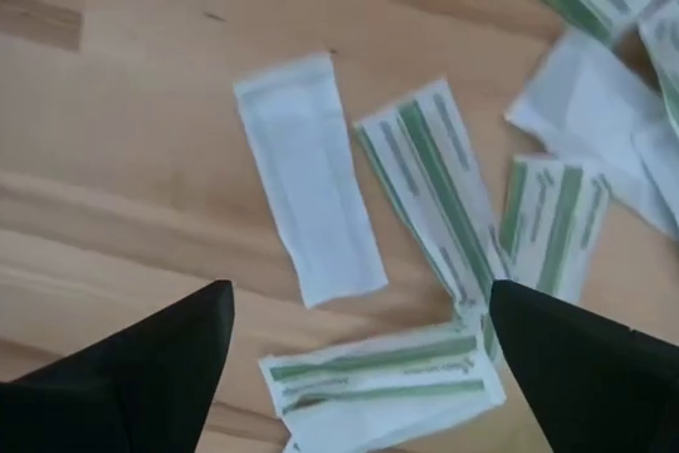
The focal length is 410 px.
Query: If the gripper were directly over the long white-and-green strip packet located at 411,136 but should be over the long white strip packet located at 557,201, which way should it shift to correct the error, right or left?
[1] right
[2] left
Result: [1] right
Query: Would it be wrong to say the long white strip packet located at 557,201 is in the right half of the picture?
[1] no
[2] yes
Result: [1] no
Query: After turning the picture upside down, would the plain white packet located at 289,101 end up nearer the bottom edge than the long white strip packet located at 557,201?
[1] yes
[2] no
Result: [1] yes
Query: Explaining to a person looking back at the camera: is the long white-and-green strip packet located at 411,136 on their right or left relative to the plain white packet located at 289,101?
[1] left
[2] right
Result: [1] left
